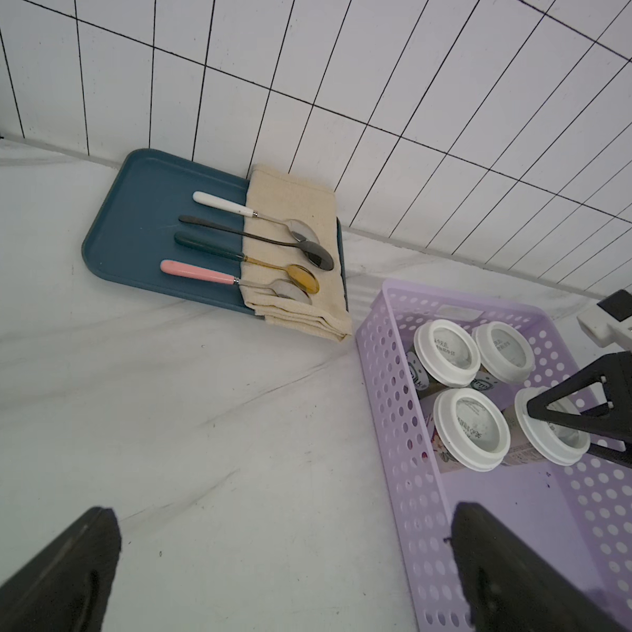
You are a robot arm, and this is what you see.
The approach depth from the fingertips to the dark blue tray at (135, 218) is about 37.2 centimeters.
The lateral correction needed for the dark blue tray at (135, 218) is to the left.
